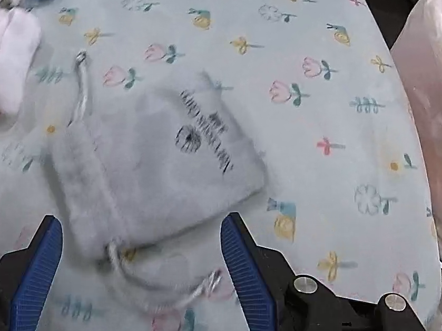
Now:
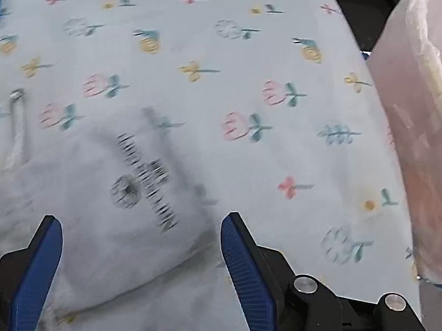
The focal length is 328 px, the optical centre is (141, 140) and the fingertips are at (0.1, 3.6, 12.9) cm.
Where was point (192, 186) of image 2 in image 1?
[245, 137]
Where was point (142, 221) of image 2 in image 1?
[203, 164]
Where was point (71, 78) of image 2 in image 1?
[131, 46]
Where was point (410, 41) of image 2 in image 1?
[427, 30]
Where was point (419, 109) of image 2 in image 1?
[435, 93]
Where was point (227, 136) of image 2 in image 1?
[273, 99]
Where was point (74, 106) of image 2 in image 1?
[135, 69]
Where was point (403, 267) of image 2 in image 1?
[424, 224]
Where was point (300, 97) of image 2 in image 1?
[333, 73]
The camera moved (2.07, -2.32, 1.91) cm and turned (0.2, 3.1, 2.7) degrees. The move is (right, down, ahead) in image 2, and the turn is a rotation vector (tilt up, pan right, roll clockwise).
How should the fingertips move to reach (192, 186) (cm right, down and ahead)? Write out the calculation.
Same point in image 1: (245, 137)
Lens distortion: small
Corrected for the turn = (245, 137) rotated by (-0.2, -3.1, -2.7) degrees = (226, 134)
Parallax in y = 134 − 186 = -52 px
Pixels from centre = 134 − 140 = -6 px
Depth = (focal length × move down − pixels from centre × move ahead) / parallax = (328 × (-2.32) − (-6) × 1.91) / (-52) = (-760.96 − (-11.46)) / (-52) = -749.5 / (-52) = 14.4 cm
Right of the camera = (x − centre x) × depth / focal length = (192 − 141) × 14.4 / 328 = 2.2 cm
Down from the camera = (y − centre y) × depth / focal length = (186 − 140) × 14.4 / 328 = 2.0 cm
From the fingertips = (right, down, depth) − fingertips = (2.2, 2.0, 14.4) − (0.1, 3.6, 12.9) = (2.1, -1.6, 1.5) cm
If I closed now, would that point be between the fingertips? no
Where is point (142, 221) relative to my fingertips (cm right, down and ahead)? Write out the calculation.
Same point in image 1: (203, 164)
Lens distortion: small
Corrected for the turn = (203, 164) rotated by (-0.2, -3.1, -2.7) degrees = (186, 162)
Parallax in y = 162 − 221 = -59 px
Pixels from centre = 162 − 140 = 22 px
Depth = (focal length × move down − pixels from centre × move ahead) / parallax = (328 × (-2.32) − 22 × 1.91) / (-59) = (-760.96 − 42.02) / (-59) = -802.98 / (-59) = 13.6 cm
Right of the camera = (x − centre x) × depth / focal length = (142 − 141) × 13.6 / 328 = 0.0 cm
Down from the camera = (y − centre y) × depth / focal length = (221 − 140) × 13.6 / 328 = 3.4 cm
From the fingertips = (right, down, depth) − fingertips = (0.0, 3.4, 13.6) − (0.1, 3.6, 12.9) = (-0.1, -0.2, 0.7) cm
If I closed now, would that point be between the fingertips? maybe
